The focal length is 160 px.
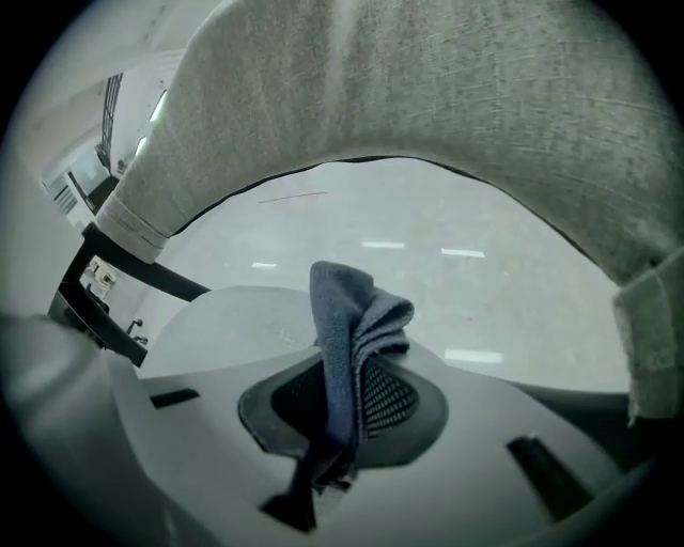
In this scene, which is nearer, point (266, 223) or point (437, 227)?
point (437, 227)

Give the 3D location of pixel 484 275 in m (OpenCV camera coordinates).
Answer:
(0.612, 0.031, 0.584)

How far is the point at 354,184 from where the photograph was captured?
133.0 cm

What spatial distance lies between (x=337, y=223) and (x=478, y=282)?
0.85m

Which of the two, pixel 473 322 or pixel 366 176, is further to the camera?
pixel 366 176

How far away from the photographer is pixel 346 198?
3.934 ft

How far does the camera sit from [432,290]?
2.027 ft

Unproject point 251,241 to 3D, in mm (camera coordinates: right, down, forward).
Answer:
(-757, -208, 1154)

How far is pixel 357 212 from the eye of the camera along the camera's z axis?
1.06 metres

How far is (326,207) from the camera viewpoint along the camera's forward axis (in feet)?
3.88

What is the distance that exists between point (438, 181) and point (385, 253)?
2.938 ft

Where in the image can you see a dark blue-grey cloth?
[348, 314]

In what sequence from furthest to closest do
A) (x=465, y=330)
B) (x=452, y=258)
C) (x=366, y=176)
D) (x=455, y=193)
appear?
1. (x=366, y=176)
2. (x=455, y=193)
3. (x=452, y=258)
4. (x=465, y=330)

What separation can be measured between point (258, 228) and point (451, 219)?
1.44 m

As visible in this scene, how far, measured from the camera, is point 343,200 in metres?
1.19

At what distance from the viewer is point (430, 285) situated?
63.1 cm

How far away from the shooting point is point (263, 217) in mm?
1349

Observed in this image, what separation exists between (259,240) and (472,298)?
136.7 cm
